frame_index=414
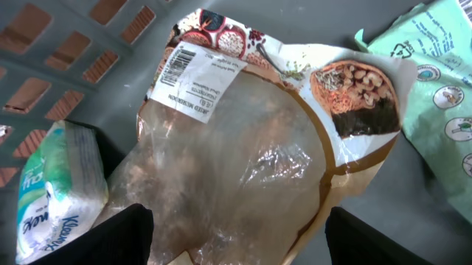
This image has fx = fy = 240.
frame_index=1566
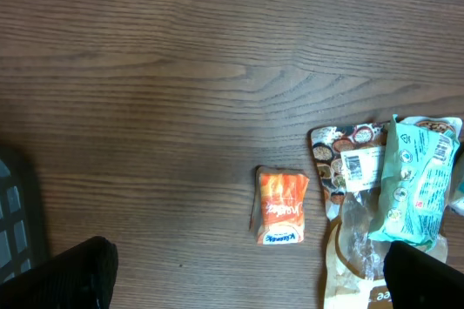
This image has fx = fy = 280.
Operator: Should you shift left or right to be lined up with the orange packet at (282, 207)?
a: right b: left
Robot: a
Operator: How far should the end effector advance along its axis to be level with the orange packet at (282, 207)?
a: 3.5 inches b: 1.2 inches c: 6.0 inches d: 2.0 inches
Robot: c
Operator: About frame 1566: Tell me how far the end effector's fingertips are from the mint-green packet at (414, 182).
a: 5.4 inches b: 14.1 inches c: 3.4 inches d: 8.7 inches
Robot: d
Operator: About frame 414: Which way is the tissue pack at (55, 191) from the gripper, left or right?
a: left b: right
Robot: a
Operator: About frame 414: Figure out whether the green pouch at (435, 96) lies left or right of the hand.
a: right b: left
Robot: a
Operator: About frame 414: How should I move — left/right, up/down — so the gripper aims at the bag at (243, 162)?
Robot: 0.2 inches right, then 0.4 inches up
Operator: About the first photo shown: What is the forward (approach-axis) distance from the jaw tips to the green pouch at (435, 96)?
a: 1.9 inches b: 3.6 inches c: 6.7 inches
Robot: a
